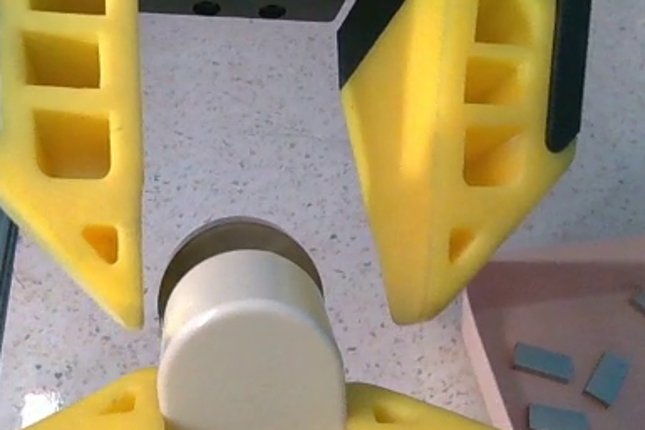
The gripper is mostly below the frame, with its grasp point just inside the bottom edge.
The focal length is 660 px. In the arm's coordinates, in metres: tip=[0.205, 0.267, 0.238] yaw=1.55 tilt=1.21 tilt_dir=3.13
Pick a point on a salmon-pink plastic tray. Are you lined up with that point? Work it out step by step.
Salmon-pink plastic tray: pixel (562, 298)
Going straight down, the gripper lands at: (266, 414)
Gap right in the picture ≈ 0.156 m
Gap up in the picture ≈ 0.152 m
Picture right, in the arm's axes = (cos(yaw), sin(yaw)) = (cos(1.55), sin(1.55)) = (0.021, 1.000)
Picture up, in the arm's axes = (-sin(yaw), cos(yaw)) = (-1.000, 0.021)
Move = gap right * picture right + gap up * picture up = 0.156 * (0.021, 1.000) + 0.152 * (-1.000, 0.021) = (-0.149, 0.159) m
Target = tip + move = (0.205, 0.267) + (-0.149, 0.159) = (0.056, 0.426) m
Distance to move = sqrt((-0.149)^2 + 0.159^2) = 0.218 m
Lined up (within 0.02 m)? 0.218 >= 0.02, so no
